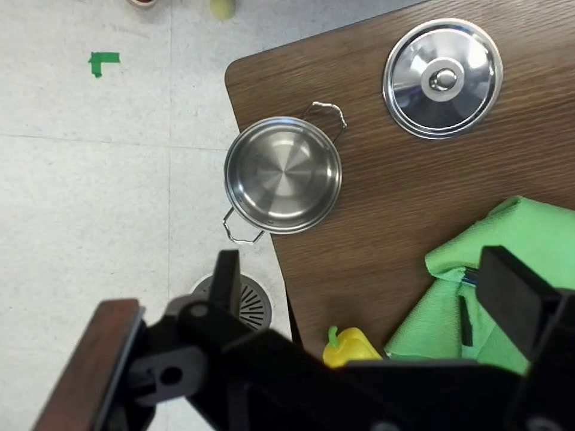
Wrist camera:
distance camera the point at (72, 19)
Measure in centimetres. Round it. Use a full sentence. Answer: The camera sees the point at (72, 19) at a depth of 106 centimetres.
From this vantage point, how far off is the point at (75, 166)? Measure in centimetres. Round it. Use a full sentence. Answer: The point at (75, 166) is at a depth of 115 centimetres.
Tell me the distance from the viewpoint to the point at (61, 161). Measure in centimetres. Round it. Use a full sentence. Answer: In camera coordinates, the point at (61, 161) has a depth of 115 centimetres.
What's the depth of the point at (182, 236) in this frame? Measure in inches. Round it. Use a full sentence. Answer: The camera sees the point at (182, 236) at a depth of 47 inches.
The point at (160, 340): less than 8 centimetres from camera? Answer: Nope.
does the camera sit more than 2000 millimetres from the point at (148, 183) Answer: Nope.
